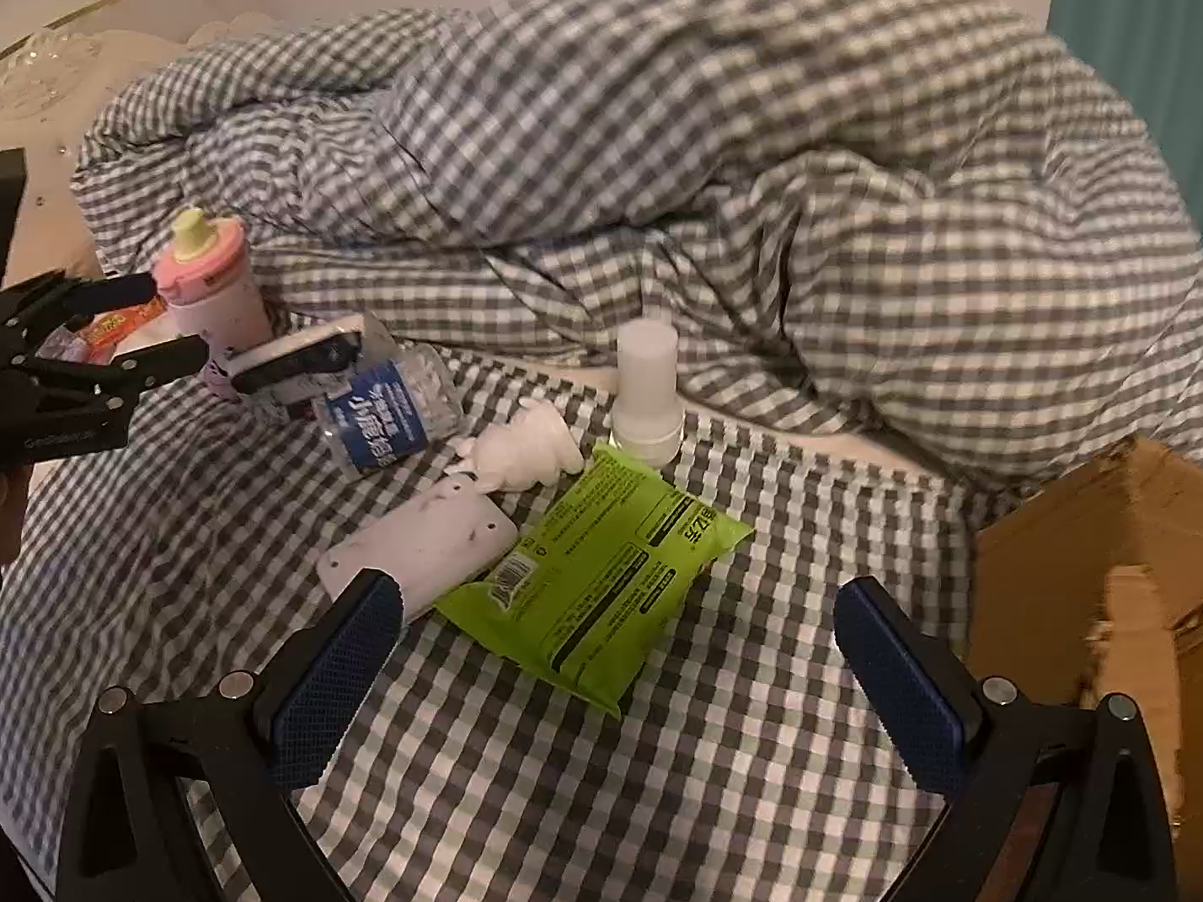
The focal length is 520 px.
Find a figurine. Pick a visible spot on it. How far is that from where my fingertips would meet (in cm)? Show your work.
Where the fingertips would meet: pixel (625, 568), depth: about 12.9 cm
Figurine: pixel (528, 450), depth: about 29.7 cm
Forward = object depth - fingertip depth = 29.7 - 12.9 = 16.8 cm
Right of the fingertips: about -5.4 cm
Down from the fingertips: about -2.2 cm
Total distance = sqrt(forward^2 + right^2 + down^2) = sqrt(16.8^2 + (-5.4)^2 + (-2.2)^2) = 17.8 cm
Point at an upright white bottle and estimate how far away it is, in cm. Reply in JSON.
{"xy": [645, 392], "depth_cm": 28.5}
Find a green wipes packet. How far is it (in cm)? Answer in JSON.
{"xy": [596, 567], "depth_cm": 24.5}
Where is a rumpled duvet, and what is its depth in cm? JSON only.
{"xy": [707, 156], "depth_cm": 26.7}
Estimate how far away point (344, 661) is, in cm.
7.9
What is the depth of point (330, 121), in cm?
32.9
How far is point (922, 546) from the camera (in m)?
0.282
